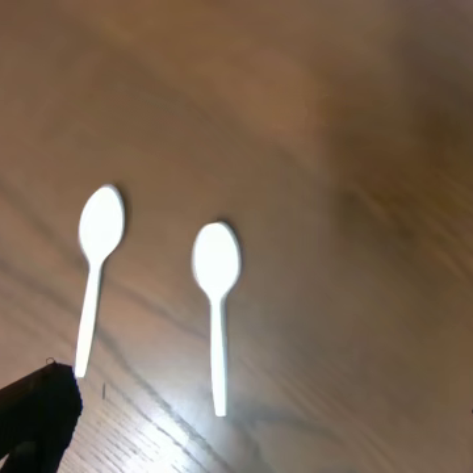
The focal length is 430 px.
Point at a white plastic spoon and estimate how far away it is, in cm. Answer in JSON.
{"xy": [214, 248], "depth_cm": 38.4}
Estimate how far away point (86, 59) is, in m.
0.424
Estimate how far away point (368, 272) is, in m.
0.386
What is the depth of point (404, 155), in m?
0.401
